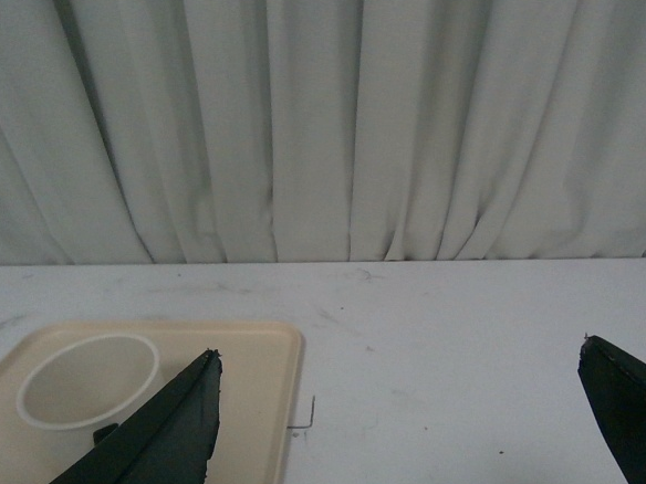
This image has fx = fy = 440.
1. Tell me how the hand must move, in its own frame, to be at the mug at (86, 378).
Left 9.1 in, then down 8.2 in, then forward 7.6 in.
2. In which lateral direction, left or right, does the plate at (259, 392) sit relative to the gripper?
Left.
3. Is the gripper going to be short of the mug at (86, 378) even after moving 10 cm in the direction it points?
Yes.
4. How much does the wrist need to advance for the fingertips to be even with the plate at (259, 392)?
9.0 in.
